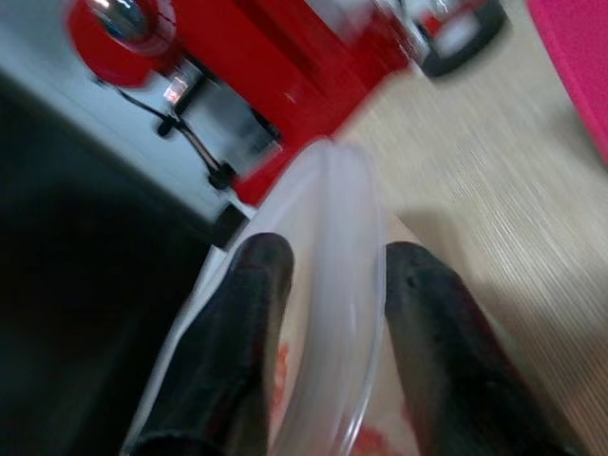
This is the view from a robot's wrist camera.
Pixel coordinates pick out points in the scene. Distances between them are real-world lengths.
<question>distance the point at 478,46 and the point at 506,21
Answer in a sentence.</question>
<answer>The distance is about 3.8 centimeters.</answer>
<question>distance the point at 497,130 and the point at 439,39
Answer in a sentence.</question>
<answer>The distance is about 16.1 centimeters.</answer>
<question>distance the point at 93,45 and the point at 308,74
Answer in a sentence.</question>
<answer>The distance is about 21.1 centimeters.</answer>
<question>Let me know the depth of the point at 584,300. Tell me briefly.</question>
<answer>Somewhere near 13.0 centimeters.</answer>
